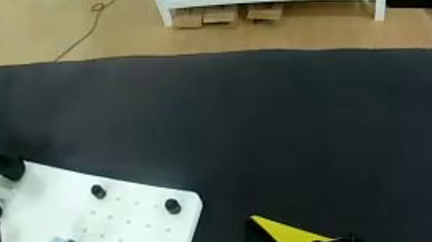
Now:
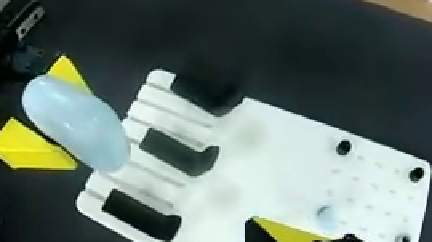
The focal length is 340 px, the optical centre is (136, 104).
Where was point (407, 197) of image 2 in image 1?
[162, 228]
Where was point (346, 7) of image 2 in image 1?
[145, 67]
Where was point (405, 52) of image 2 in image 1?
[196, 90]
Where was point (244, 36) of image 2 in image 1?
[53, 116]
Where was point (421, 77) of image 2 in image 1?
[209, 109]
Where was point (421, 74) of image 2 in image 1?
[210, 106]
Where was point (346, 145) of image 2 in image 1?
[95, 187]
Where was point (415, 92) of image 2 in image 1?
[197, 125]
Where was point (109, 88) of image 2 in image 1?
out of view
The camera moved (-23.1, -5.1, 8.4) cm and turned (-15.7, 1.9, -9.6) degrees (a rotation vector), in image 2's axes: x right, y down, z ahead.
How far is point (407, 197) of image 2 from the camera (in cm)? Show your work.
Same point in image 1: (162, 228)
Lens distortion: too large to triangulate
Estimated depth ≈ 21.4 cm
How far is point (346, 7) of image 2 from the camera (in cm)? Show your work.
Same point in image 1: (145, 67)
Lens distortion: too large to triangulate
Estimated depth ≈ 33.1 cm
